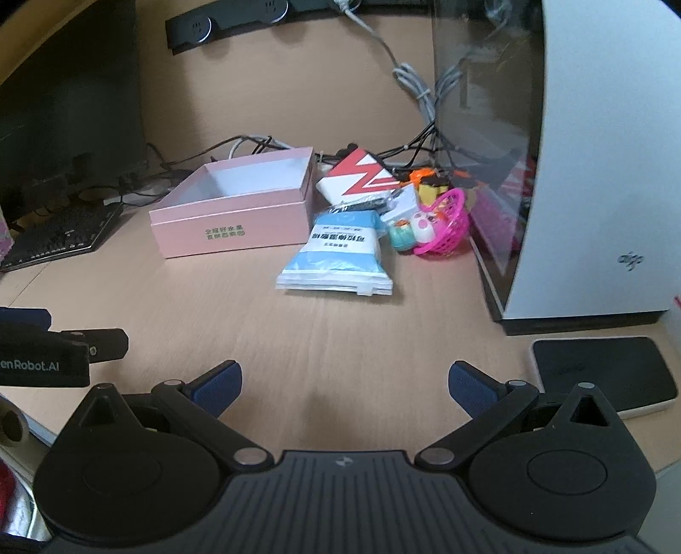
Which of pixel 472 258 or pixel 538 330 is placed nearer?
pixel 538 330

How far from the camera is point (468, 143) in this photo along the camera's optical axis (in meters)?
0.29

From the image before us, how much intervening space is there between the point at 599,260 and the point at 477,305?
0.12 metres

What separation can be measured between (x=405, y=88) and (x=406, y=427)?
0.53 metres

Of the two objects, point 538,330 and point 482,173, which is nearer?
point 538,330

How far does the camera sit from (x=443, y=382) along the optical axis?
8.02 inches

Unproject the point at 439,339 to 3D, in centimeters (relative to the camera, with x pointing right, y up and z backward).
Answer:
(7.6, -3.8, -23.5)

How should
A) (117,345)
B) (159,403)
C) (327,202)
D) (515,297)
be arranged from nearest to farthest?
(159,403)
(117,345)
(515,297)
(327,202)

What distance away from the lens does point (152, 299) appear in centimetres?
30.7

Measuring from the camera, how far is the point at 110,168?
19.05 inches

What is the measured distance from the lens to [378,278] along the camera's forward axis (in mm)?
257

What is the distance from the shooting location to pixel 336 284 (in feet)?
0.88

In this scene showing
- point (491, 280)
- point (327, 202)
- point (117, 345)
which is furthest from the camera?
point (327, 202)

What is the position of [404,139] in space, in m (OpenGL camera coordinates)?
(0.118, 0.273, -0.533)

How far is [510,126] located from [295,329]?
22.2cm

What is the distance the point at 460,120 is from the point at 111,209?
0.61 m

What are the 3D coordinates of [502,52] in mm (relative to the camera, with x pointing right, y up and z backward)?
(109, 159, -149)

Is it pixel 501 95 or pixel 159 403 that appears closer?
pixel 159 403

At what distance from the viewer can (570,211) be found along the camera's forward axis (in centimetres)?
15.5

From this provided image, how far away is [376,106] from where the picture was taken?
50.2 centimetres

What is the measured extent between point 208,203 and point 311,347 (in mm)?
207

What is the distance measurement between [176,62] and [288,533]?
731 millimetres

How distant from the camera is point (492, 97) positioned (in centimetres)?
19.5
